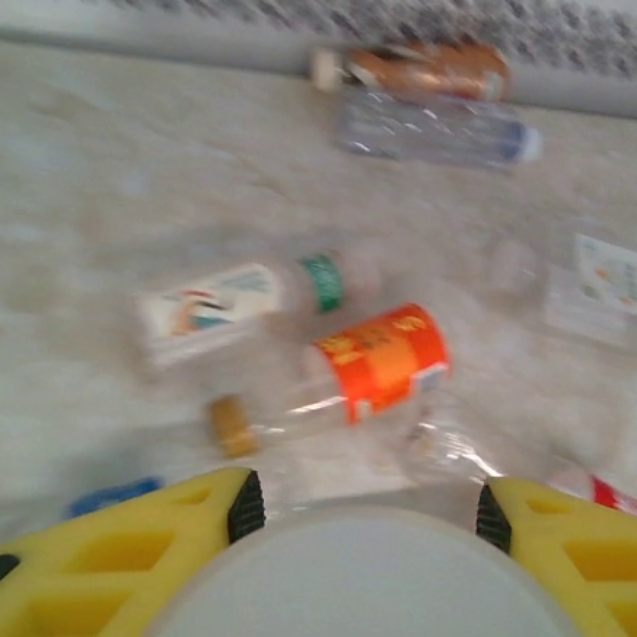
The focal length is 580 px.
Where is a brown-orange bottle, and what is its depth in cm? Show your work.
Position in the image: (419, 69)
Endpoints: (311, 69), (510, 69)
Span in the image = 510 - 311 = 199 px
True span ~ 17.1 cm
Depth = focal length * true span / span in the image = 580 * 17.1 / 199 = 49.8 cm
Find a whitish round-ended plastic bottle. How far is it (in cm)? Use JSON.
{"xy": [360, 586], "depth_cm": 5.7}
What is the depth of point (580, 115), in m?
0.599
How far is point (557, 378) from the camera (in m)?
0.458
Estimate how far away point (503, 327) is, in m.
0.461
